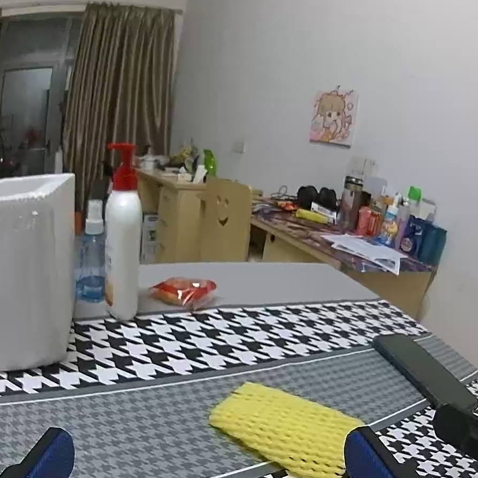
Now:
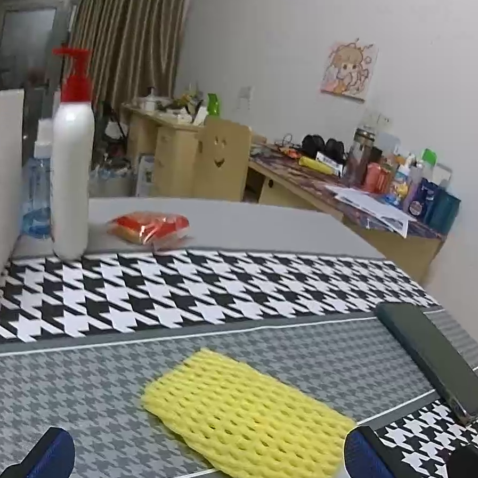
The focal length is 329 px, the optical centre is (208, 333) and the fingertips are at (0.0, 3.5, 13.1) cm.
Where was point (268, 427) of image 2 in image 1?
[301, 427]
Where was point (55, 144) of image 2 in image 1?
[110, 224]
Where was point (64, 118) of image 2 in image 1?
[118, 203]
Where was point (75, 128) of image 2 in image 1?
[129, 212]
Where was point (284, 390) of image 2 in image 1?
[309, 404]
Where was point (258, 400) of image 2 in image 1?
[292, 411]
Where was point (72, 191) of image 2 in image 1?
[127, 263]
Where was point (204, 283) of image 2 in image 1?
[236, 334]
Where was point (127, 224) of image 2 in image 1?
[167, 288]
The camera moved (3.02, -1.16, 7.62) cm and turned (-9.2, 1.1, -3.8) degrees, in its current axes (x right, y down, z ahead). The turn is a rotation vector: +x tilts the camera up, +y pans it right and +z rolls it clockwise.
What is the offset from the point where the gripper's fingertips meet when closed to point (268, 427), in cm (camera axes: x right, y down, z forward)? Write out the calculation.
Match in image 1: (301, 427)
Lens distortion: too large to triangulate
Estimated depth ≈ 16.2 cm
Right of the camera ≈ 3.1 cm
Down from the camera ≈ 4.8 cm
From the fingertips = (right, down, depth) - fingertips = (3.1, 4.8, 16.2) - (0.0, 3.5, 13.1) = (3.1, 1.3, 3.1) cm
Would closing now pinch that exact spot? no
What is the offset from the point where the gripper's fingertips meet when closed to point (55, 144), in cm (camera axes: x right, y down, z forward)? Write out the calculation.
Match in image 1: (110, 224)
Lens distortion: too large to triangulate
Estimated depth ≈ 21.1 cm
Right of the camera ≈ -12.3 cm
Down from the camera ≈ -15.2 cm
From the fingertips = (right, down, depth) - fingertips = (-12.3, -15.2, 21.1) - (0.0, 3.5, 13.1) = (-12.3, -18.7, 8.0) cm
Would closing now pinch that exact spot? no
